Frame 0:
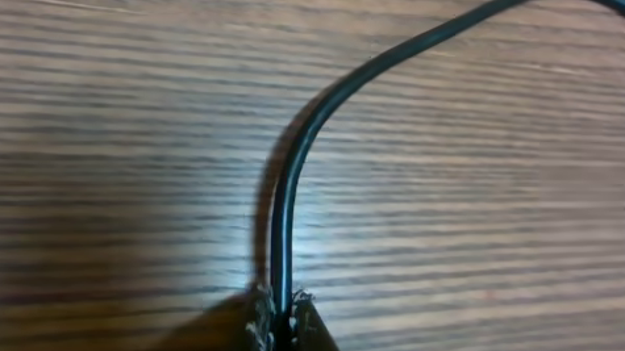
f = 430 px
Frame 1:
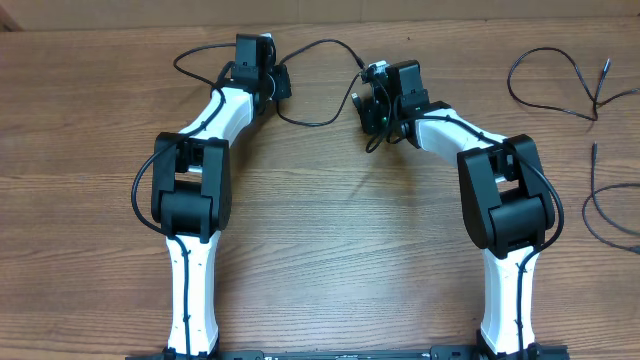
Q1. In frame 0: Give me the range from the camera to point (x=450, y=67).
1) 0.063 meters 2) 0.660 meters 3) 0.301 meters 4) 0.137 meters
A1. 4

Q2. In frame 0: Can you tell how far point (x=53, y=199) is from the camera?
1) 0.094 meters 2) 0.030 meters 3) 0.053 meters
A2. 1

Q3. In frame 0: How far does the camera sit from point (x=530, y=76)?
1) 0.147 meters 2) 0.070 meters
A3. 1

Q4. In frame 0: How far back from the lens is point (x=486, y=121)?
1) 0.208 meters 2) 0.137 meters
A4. 2

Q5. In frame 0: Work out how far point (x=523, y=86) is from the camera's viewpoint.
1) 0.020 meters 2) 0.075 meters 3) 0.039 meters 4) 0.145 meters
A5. 4

